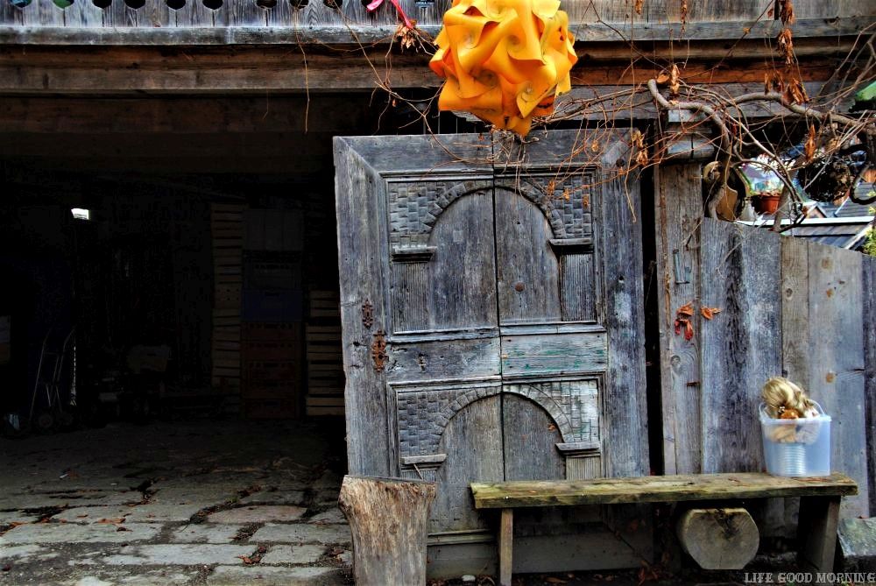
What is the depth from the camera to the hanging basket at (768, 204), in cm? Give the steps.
Edge pixels: (753, 204), (779, 204)
Real span across the line of sight ≈ 20.7 cm
Apparent span = 779 − 753 = 26 px
Focal length ≈ 700 px
Depth = focal length × real span ÷ apparent span = 700 × 20.7 ÷ 26 = 557.3 cm
